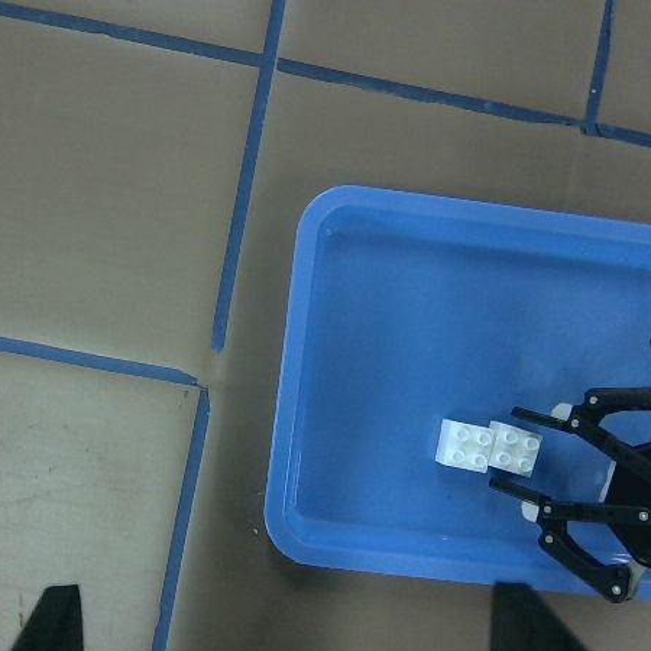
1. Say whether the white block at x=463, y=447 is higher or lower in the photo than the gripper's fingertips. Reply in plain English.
The white block at x=463, y=447 is higher in the photo.
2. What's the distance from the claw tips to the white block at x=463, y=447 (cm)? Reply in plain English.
Measured from the fingertips, the white block at x=463, y=447 is 35.3 cm away.
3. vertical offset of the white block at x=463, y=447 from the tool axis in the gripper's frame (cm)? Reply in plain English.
The up/down offset of the white block at x=463, y=447 from the tool axis, in the tool frame, is 4.9 cm down.
